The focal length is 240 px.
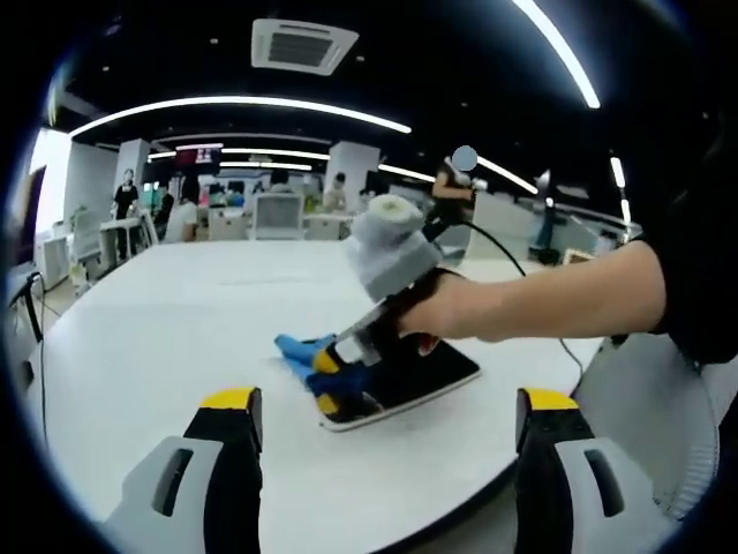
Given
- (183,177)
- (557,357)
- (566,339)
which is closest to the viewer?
(557,357)

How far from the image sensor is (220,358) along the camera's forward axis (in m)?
0.26

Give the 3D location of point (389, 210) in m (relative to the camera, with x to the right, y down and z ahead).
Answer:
(0.005, -0.055, 0.185)

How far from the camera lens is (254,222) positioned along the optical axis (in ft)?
5.95

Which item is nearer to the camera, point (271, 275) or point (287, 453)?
point (287, 453)

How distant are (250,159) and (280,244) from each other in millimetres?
5328

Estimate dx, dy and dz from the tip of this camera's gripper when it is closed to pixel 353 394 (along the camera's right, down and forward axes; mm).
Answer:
(-30, 74, 125)

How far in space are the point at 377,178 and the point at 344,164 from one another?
1.52m

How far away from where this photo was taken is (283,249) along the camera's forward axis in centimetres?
92.5

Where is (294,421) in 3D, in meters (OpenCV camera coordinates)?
(-0.086, 0.138, 0.201)

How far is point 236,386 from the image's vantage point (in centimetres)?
22.5

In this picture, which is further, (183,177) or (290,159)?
(290,159)

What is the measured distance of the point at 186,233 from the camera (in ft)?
4.83

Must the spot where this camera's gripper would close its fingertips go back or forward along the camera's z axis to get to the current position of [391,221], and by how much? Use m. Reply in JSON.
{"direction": "forward", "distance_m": 0.056}

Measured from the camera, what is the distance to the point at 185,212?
4.690ft

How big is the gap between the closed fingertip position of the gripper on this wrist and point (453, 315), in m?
0.08

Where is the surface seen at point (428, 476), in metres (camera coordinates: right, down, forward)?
(0.039, 0.167, 0.159)

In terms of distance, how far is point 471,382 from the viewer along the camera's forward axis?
29.4 centimetres

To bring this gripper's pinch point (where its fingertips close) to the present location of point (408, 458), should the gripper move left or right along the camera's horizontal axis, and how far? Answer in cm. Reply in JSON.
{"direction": "right", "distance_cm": 2.6}

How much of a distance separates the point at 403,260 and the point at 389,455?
0.17m

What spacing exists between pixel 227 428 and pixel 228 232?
2.83 m

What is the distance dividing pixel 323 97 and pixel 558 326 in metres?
4.59

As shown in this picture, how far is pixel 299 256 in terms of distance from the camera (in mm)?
838

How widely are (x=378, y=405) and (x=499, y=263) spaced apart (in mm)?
1272

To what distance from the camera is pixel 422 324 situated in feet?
0.63

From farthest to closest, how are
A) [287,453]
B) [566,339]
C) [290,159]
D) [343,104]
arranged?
[290,159]
[343,104]
[566,339]
[287,453]

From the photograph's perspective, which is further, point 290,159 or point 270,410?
point 290,159
